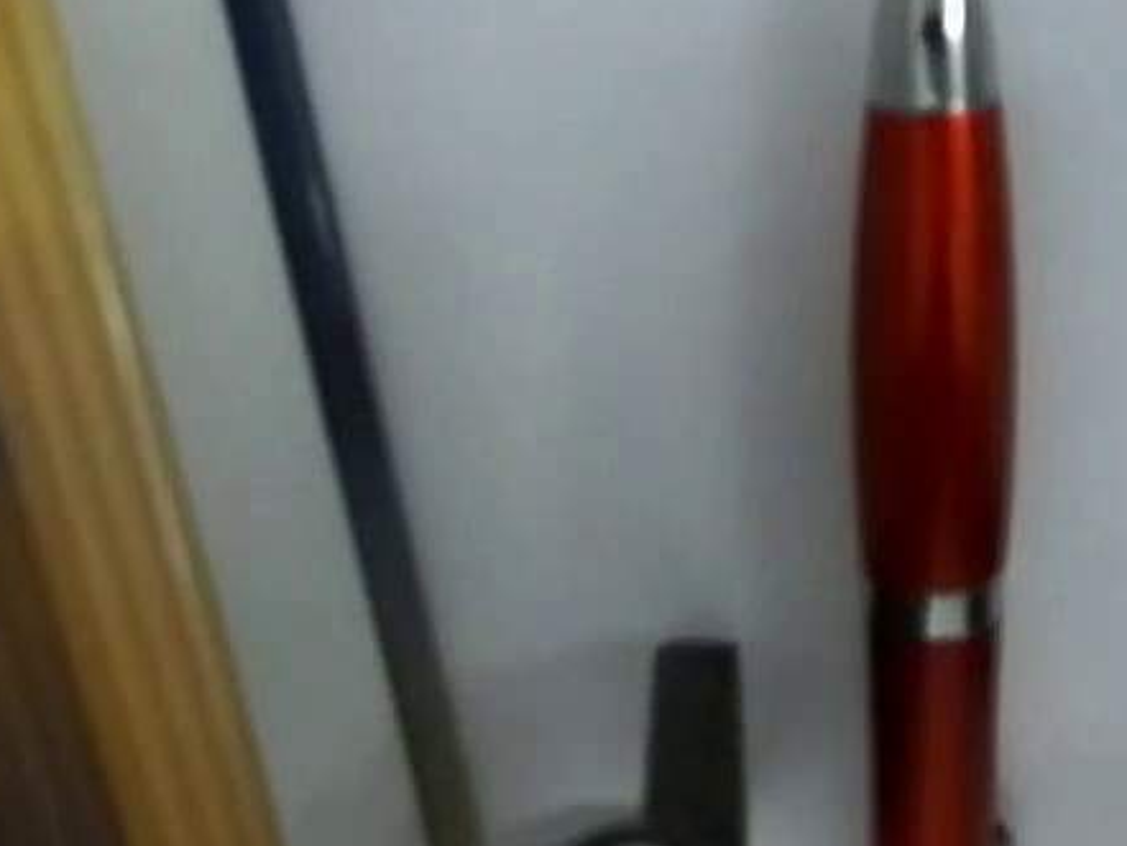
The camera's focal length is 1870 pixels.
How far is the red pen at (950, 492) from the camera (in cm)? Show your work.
Actual size ≈ 1.2 cm
Opposite edges: (858, 494), (1011, 491)
Size in pixels = √((1011 - 858)² + (494 - 491)²) = 153 px
Distance from the camera = focal length × actual size / size in pixels = 1870 × 1.2 / 153 = 14.7 cm
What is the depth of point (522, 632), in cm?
17.0
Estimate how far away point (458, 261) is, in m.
0.158
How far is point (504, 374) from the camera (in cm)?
16.1
